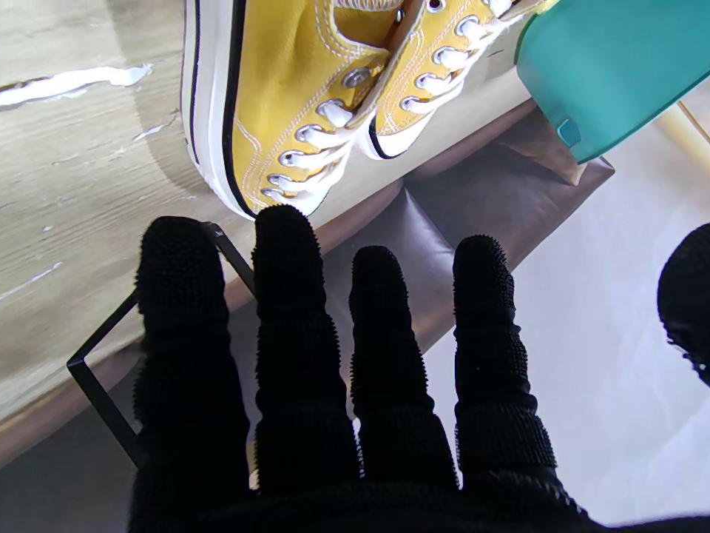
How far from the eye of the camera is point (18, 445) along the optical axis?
400 mm

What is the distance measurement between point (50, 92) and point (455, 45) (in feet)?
0.550

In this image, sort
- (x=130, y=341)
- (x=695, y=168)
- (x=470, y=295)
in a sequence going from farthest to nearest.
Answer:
(x=695, y=168) > (x=130, y=341) > (x=470, y=295)

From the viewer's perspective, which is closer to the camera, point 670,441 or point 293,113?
point 293,113

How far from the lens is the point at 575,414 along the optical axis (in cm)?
53.0

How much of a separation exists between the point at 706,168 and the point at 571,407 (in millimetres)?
560

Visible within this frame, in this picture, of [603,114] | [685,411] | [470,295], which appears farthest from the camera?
[685,411]

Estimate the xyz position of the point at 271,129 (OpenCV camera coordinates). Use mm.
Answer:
(-32, -54, 159)

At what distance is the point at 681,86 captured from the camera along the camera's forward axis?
1.069 feet

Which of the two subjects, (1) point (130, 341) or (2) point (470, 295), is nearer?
(2) point (470, 295)

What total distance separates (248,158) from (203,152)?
0.086ft

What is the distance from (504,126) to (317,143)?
0.583 meters

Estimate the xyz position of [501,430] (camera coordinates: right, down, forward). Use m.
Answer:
(0.039, 0.044, 0.106)

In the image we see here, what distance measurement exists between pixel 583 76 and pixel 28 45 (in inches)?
16.27

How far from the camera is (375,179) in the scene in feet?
1.663

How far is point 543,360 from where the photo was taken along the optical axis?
0.551 m

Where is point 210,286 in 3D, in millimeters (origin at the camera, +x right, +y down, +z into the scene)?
(-34, 5, 99)

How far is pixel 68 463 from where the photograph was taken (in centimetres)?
40.5

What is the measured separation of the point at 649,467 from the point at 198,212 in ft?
2.087

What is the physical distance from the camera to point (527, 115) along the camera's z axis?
68.0 centimetres

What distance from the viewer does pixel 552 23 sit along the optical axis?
370 mm

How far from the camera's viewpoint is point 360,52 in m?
0.131

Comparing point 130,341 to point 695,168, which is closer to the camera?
point 130,341
